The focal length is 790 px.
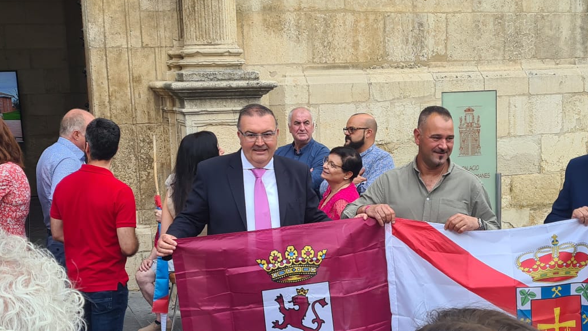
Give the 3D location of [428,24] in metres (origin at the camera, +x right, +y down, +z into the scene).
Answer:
(1.53, -1.58, 8.96)

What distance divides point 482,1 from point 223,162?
19.0 feet

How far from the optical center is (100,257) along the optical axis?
4727mm

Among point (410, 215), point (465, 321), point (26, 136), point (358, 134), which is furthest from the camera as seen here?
point (26, 136)

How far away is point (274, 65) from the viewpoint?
847 centimetres

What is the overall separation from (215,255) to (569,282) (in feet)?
6.17

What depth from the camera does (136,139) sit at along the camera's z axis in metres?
8.07

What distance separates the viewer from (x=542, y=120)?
371 inches

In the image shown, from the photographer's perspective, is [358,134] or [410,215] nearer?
[410,215]

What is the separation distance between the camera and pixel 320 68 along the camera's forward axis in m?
8.63

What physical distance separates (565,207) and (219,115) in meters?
4.08

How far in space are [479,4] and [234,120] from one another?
335 centimetres

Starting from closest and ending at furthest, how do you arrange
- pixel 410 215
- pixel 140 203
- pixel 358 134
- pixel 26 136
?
pixel 410 215 < pixel 358 134 < pixel 140 203 < pixel 26 136

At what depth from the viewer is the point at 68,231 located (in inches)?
189

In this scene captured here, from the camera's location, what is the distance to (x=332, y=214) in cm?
574

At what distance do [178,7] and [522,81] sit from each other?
407cm

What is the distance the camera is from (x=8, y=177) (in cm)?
537

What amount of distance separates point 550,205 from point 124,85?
210 inches

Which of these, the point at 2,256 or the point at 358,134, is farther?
the point at 358,134

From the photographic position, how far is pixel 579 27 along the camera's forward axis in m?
9.60

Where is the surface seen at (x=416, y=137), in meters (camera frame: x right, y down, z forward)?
(0.70, -0.16, 4.49)

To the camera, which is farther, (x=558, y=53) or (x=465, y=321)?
(x=558, y=53)

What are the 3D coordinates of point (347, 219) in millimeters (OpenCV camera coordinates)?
(296, 299, 4367)
